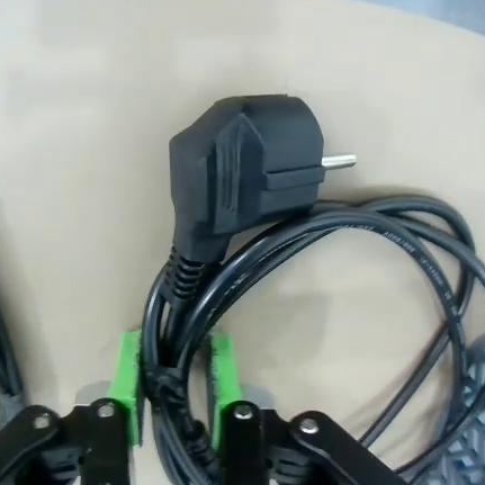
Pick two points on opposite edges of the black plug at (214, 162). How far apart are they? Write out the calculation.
Physical size ≈ 3.3 cm
Edges: (188, 127), (259, 223)
Size in pixels = √((259 − 188)² + (223 − 127)²) = 119 px
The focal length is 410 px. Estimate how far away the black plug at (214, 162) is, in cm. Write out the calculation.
Depth = focal length × physical size ÷ size in pixels = 410 × 3.3 ÷ 119 = 11.4 cm
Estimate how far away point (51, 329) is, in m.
0.142
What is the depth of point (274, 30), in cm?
12.1
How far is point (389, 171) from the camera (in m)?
0.144
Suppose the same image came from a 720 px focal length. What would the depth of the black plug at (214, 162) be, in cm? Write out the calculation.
Depth = focal length × physical size ÷ size in pixels = 720 × 3.3 ÷ 119 = 20.0 cm
